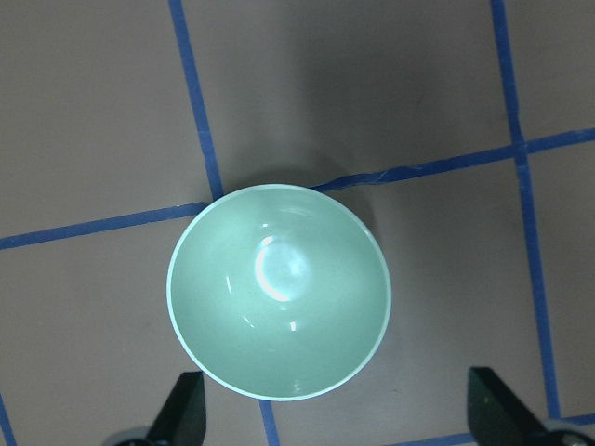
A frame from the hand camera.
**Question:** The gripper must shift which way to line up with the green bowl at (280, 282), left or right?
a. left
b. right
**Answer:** a.

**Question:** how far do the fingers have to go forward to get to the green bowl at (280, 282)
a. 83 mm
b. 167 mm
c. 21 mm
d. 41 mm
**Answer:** b.

